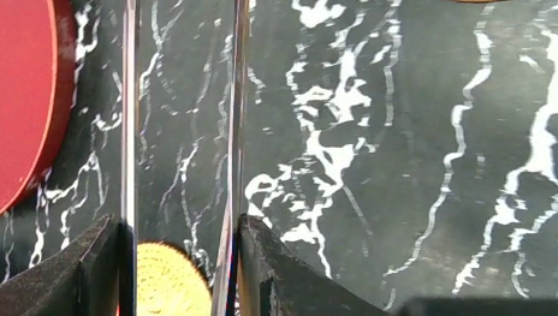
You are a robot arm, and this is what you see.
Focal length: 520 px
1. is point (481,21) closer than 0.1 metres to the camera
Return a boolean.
false
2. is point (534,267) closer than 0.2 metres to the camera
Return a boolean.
false
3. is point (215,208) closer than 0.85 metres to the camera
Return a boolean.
true
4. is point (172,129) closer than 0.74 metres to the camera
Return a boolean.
true
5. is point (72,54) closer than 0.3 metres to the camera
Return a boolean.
false
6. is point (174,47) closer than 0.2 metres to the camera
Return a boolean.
false
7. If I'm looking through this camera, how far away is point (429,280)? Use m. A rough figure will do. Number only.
0.29
